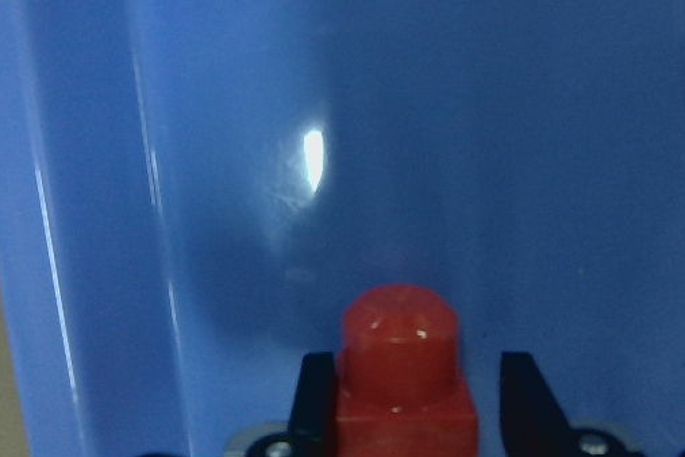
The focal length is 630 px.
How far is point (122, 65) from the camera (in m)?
0.144
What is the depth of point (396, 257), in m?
0.158
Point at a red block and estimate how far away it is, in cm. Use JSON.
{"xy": [408, 426], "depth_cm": 12.7}
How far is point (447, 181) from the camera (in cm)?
15.5
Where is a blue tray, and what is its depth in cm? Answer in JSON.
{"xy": [281, 77], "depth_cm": 15.0}
